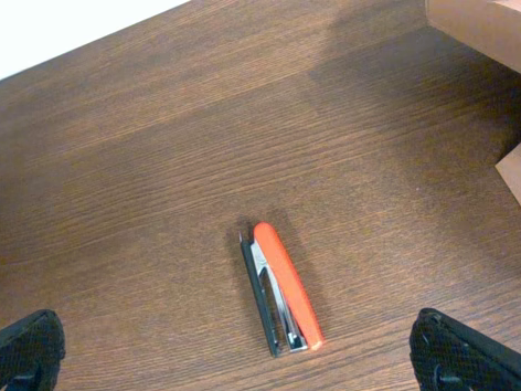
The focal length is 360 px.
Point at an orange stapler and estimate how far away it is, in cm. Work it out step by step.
Position in the image: (273, 272)
Edges: (257, 225), (299, 351)
Span in the image = sqrt((299 - 257)^2 + (351 - 225)^2) = 133 px
Physical span: about 10.0 cm
Distance = focal length * physical span / span in the image = 360 * 10.0 / 133 = 27.1 cm
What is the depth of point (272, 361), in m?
0.281
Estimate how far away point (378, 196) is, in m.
0.299
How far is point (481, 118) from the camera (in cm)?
29.7
